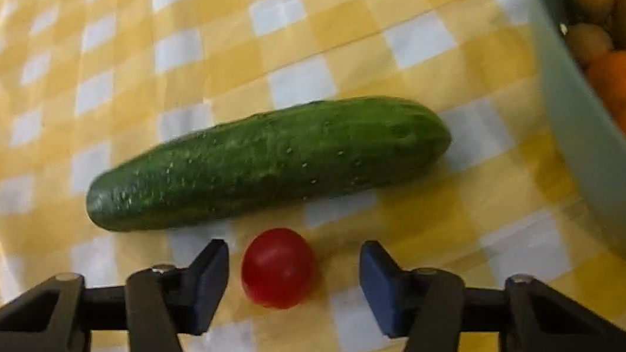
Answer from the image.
Were the photo printed and hung upside down on a wall, which of the small red tomato near 278,267 or the dark green cucumber would be seen nearer the ceiling? -> the small red tomato
Which of the small red tomato near 278,267 or the dark green cucumber would a wiper moving upward from the image's bottom border reach sooner? -> the small red tomato
